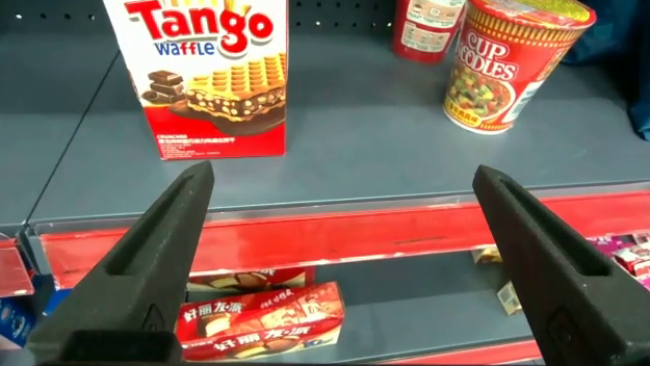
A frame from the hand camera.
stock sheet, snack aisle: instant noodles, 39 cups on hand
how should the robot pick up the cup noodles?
grip it gently around the sides and keep it upright so the cup doesn't get crushed.

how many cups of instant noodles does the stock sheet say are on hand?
the stock sheet lists 39 cups on hand.

What's the as-the-crow-flies distance from the waffle box at column 204, row 74 to the noodle cup at column 511, row 59? A rough figure will do. Reply in plain English.
The actual distance between the waffle box at column 204, row 74 and the noodle cup at column 511, row 59 is close to 0.24 m.

How far is pixel column 352, row 338 beyond the noodle cup at column 511, row 59 as seen from the camera? A rough figure will do. Reply in plain English.
The distance from the camera to pixel column 352, row 338 exceeds that to the noodle cup at column 511, row 59 by 0.38 m.

I need to know if pixel column 371, row 214 is closer than 0.6 m to the camera.
Yep

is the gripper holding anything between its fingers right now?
no, there's nothing gripped between the fingers.

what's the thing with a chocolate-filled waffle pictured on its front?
a box of tango waffle

